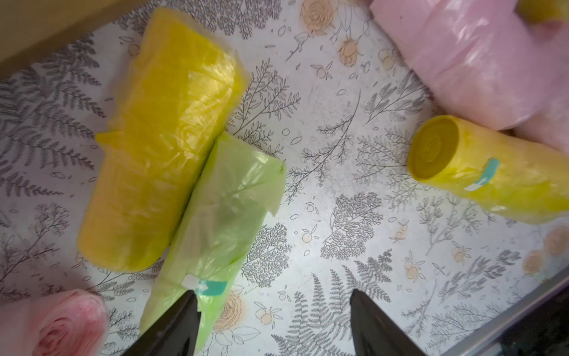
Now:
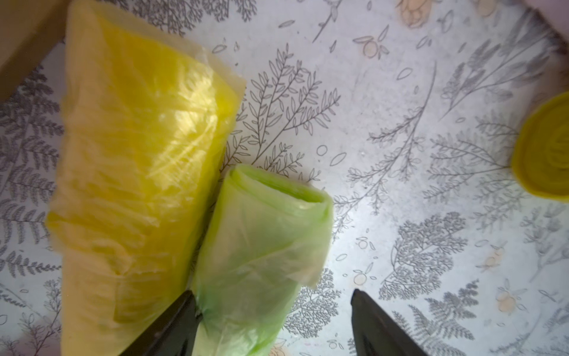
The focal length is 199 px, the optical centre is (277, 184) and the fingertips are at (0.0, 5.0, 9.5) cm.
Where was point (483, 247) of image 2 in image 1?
[393, 222]
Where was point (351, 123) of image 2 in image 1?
[306, 117]
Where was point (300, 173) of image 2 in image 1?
[269, 145]
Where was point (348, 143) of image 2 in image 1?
[304, 130]
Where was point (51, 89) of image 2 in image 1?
[95, 51]
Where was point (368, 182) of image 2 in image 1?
[316, 161]
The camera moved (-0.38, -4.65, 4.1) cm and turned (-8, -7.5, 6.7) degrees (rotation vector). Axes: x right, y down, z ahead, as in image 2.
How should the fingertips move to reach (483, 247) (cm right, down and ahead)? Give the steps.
Match in image 1: (393, 222)
Lens distortion: small
Without the rotation = (393, 222) rotated by (8, 7.5, -6.7) degrees = (432, 180)
Disparity in y = 180 - 247 = -67 px
Pixels from centre = 180 - 184 = -4 px
Depth = (focal length * move down - pixels from centre * move ahead) / disparity = (199 * (-4.65) - (-4) * 4.1) / (-67) = (-925.35 - (-16.4)) / (-67) = -908.95 / (-67) = 13.6 cm
Right of the camera: about 14.2 cm
Down from the camera: about 4.0 cm
Offset = (right, down, depth) - fingertips = (14.2, 4.0, 13.6) - (0.0, 5.0, 9.5) = (14.2, -1.0, 4.1) cm
If I closed now, would that point be between the fingertips? no
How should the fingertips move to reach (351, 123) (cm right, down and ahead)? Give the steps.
Match in image 1: (306, 117)
Lens distortion: small
Without the rotation = (306, 117) rotated by (8, 7.5, -6.7) degrees = (325, 77)
Disparity in y = 77 - 123 = -46 px
Pixels from centre = 77 - 184 = -107 px
Depth = (focal length * move down - pixels from centre * move ahead) / disparity = (199 * (-4.65) - (-107) * 4.1) / (-46) = (-925.35 - (-438.7)) / (-46) = -486.65 / (-46) = 10.6 cm
Right of the camera: about 3.9 cm
Down from the camera: about -3.0 cm
Offset = (right, down, depth) - fingertips = (3.9, -3.0, 10.6) - (0.0, 5.0, 9.5) = (3.9, -8.0, 1.1) cm
If I closed now, would that point be between the fingertips? no
